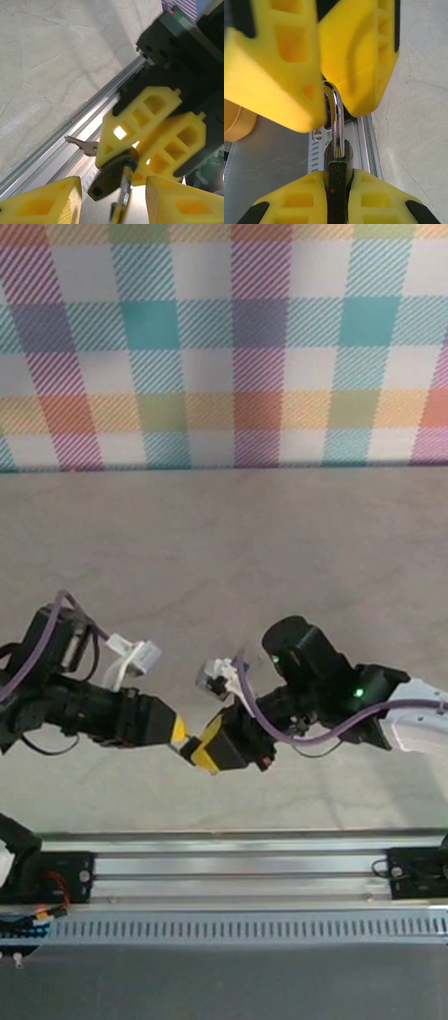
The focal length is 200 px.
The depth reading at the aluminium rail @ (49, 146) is 29.2 cm.
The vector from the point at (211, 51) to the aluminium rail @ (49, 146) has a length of 25.1 cm.
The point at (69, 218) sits 7.0 cm from the camera.
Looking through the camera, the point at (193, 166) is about 11.1 cm away.
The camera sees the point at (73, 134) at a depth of 33.1 cm.
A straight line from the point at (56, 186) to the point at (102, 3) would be 37.7 cm long.
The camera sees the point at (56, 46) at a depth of 29.3 cm.
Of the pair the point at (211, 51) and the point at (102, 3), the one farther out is the point at (102, 3).
